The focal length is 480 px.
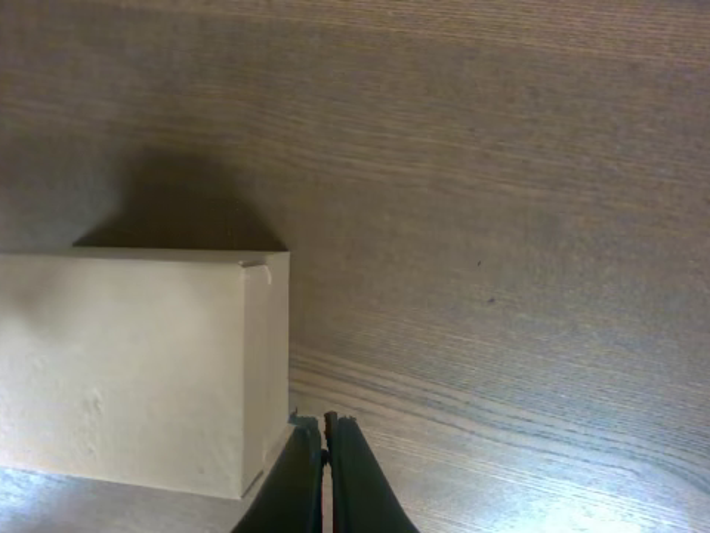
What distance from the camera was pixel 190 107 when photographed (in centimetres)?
36.3

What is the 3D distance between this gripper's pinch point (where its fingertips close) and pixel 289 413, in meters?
0.29

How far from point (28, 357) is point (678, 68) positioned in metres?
0.45

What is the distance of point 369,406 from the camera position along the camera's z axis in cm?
36.4

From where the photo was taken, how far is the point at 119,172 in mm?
376

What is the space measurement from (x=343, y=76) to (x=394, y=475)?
0.30m

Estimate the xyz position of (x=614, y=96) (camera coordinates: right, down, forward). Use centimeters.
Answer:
(17.0, -11.2, 32.3)

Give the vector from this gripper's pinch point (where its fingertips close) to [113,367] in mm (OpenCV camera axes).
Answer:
(-137, 25, 179)

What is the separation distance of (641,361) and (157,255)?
333 millimetres

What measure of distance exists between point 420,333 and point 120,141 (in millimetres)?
280

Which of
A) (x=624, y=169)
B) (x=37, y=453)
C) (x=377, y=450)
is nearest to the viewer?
(x=37, y=453)

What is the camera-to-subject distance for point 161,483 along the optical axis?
273 mm

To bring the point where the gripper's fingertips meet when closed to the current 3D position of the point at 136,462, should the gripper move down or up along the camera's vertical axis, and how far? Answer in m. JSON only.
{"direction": "down", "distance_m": 0.081}

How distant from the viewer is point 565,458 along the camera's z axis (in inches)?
13.70

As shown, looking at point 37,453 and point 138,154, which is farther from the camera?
point 138,154

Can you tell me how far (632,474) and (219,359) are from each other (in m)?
0.29

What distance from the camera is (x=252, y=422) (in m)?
0.28

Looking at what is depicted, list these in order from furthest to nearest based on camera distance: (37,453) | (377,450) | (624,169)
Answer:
(377,450), (624,169), (37,453)

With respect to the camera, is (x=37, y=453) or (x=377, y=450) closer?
(x=37, y=453)

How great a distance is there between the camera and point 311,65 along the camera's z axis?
0.35 meters

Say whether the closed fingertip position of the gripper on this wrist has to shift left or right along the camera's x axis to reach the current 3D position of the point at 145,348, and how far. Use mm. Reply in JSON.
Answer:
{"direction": "left", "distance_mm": 115}

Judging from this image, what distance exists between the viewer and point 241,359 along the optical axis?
0.26m

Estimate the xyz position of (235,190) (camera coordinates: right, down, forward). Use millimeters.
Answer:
(-92, -58, 364)

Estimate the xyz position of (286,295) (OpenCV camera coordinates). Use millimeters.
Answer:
(-52, 22, 358)

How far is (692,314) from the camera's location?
329mm

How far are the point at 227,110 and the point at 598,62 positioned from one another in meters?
0.26

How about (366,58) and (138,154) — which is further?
(138,154)
